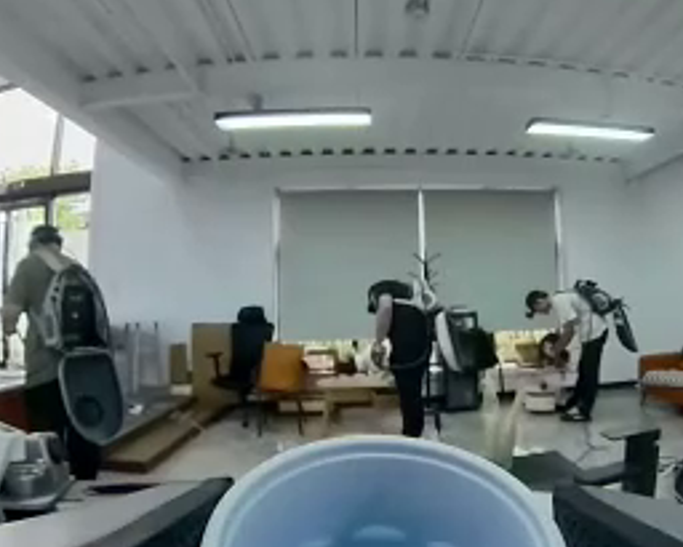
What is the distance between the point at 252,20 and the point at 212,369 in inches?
138.48

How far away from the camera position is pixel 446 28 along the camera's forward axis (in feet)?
7.599

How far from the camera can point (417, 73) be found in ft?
8.800

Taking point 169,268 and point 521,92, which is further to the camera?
point 169,268

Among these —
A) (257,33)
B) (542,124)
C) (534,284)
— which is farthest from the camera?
(534,284)

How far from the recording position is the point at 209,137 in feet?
13.431

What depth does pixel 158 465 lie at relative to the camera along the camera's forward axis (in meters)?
2.833

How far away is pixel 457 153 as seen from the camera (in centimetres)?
460.7

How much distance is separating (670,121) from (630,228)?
5.453 ft

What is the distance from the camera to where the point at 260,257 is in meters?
4.679

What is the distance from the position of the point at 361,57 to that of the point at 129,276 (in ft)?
12.163

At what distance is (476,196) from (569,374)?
2.388 m

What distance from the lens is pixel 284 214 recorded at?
478.6 cm

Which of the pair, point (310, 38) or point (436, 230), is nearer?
point (310, 38)

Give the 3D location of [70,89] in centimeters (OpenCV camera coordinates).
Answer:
(-203.2, -136.8, 262.1)

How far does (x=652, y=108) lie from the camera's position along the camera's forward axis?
2.617m

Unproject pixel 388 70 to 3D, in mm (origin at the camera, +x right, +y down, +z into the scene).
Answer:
(309, -1446, 2691)

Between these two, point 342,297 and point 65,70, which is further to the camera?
point 342,297

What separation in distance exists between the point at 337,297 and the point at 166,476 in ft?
8.846

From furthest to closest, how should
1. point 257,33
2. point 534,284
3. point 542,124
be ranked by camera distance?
point 534,284
point 542,124
point 257,33

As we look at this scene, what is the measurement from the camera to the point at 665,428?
2.622 meters

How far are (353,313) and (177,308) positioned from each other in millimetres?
2094

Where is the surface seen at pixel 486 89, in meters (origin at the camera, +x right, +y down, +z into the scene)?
(1.047, -1.374, 2.713)
